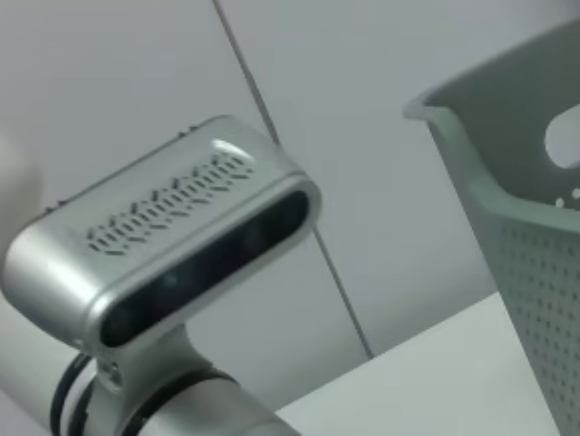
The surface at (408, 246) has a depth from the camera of 0.890 meters.
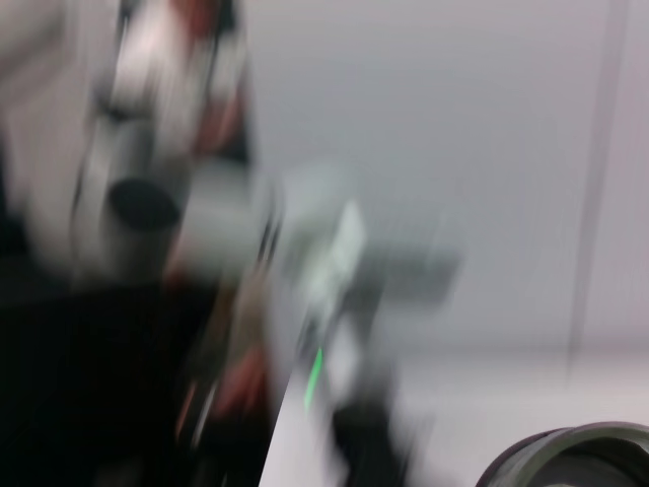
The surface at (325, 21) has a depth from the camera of 0.668 meters.
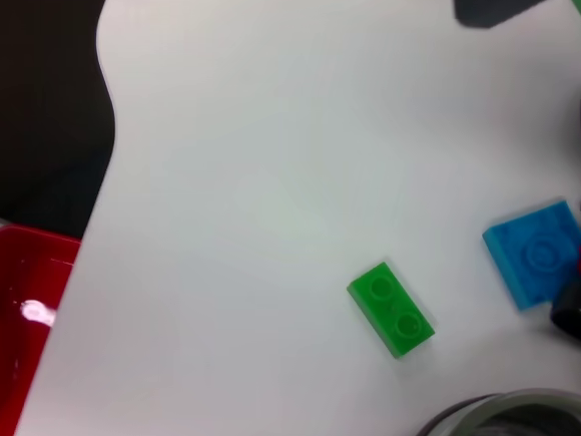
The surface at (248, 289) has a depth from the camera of 0.232 meters.
